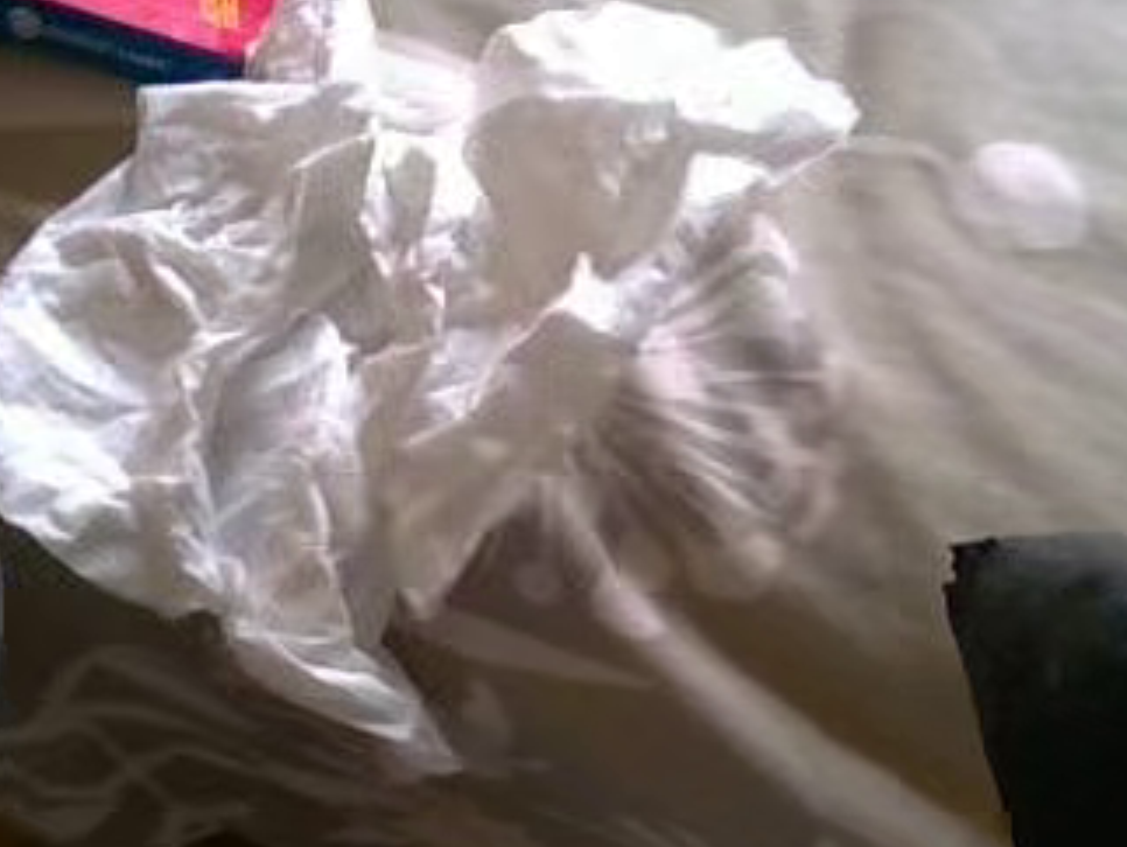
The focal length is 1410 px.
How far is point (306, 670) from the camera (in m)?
0.22
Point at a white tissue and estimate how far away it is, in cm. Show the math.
Pixel: (299, 355)
Edges: (170, 614), (544, 14)
Span in pixels = sqrt((544 - 170)^2 + (614 - 14)^2) = 707 px
Physical span: about 10.9 cm
Distance from the camera = focal length * physical span / span in pixels = 1410 * 10.9 / 707 = 21.7 cm
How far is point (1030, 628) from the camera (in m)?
0.09
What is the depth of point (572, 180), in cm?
21.2
